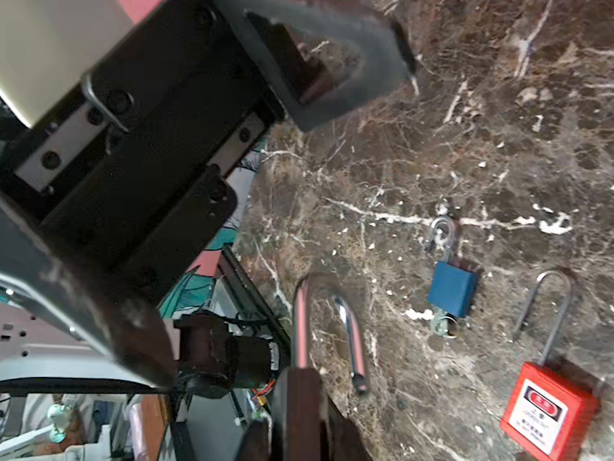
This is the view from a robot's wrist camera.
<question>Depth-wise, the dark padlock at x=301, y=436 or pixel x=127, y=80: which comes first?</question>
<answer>It looks like the dark padlock at x=301, y=436 is nearer.</answer>
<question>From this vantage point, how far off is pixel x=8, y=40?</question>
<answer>About 11.6 cm.</answer>
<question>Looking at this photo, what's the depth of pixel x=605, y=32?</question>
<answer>28.1 cm.</answer>
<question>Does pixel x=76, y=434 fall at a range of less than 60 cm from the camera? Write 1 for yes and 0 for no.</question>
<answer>0</answer>
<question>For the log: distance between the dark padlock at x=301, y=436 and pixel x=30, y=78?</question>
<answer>About 12.3 cm.</answer>
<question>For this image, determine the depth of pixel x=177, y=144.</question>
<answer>It's roughly 15.0 cm from the lens.</answer>
